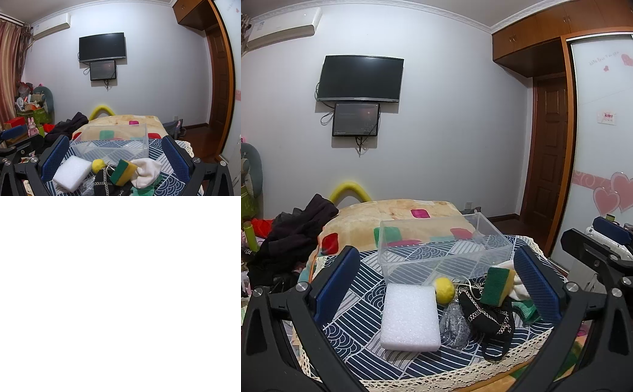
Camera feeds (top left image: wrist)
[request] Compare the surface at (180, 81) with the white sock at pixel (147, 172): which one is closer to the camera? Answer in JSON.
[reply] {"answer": "white sock at pixel (147, 172)"}
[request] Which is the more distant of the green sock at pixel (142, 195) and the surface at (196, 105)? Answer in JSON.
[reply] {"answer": "surface at (196, 105)"}
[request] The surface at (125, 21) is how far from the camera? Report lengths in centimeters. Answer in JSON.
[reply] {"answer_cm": 154.7}
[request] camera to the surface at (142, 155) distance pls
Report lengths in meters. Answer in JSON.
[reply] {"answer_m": 0.279}
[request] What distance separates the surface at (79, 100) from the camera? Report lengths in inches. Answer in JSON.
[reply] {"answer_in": 68.0}
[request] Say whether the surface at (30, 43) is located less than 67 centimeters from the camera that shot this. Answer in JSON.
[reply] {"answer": false}
